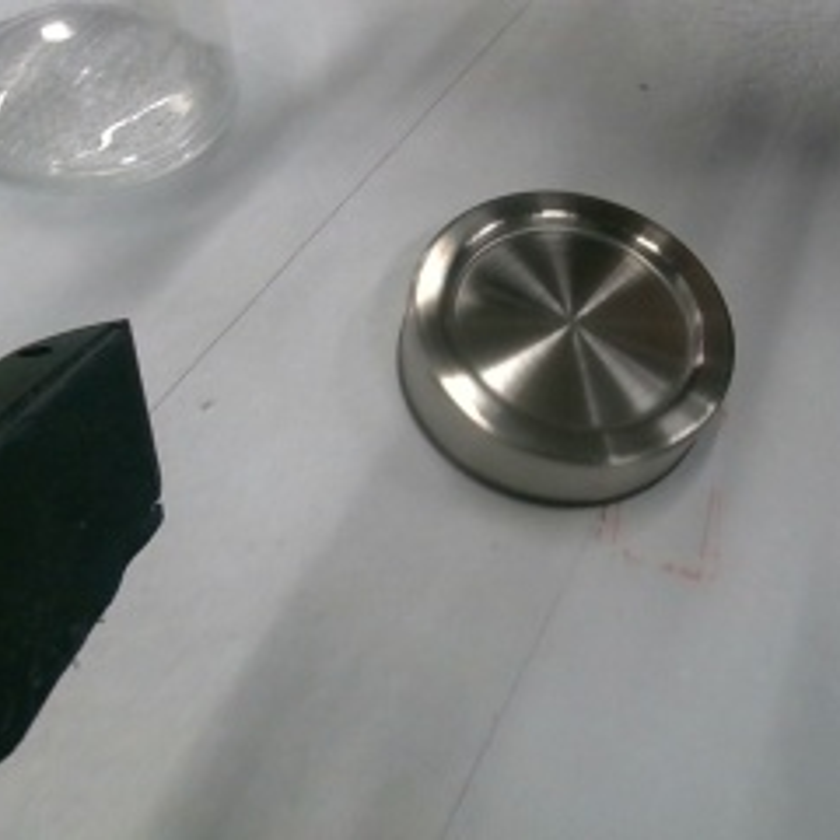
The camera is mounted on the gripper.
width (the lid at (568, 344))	6.7 cm.
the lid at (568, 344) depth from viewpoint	15.9 cm.
